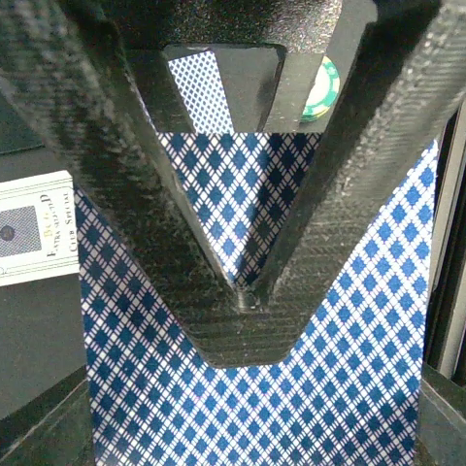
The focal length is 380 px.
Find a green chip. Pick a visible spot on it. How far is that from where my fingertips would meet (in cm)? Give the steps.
Where the fingertips would meet: pixel (254, 367), depth ≈ 9.6 cm
Green chip: pixel (325, 89), depth ≈ 23.1 cm
Ahead = object depth - fingertip depth = 23.1 - 9.6 = 13.5 cm
Right of the fingertips ≈ 4.4 cm
Down from the fingertips ≈ -12.2 cm
Straight-line distance = sqrt(ahead^2 + right^2 + down^2) = sqrt(13.5^2 + 4.4^2 + (-12.2)^2) = 18.7 cm
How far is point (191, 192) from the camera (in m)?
0.068
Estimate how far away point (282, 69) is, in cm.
10.7
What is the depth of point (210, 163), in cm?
6.7
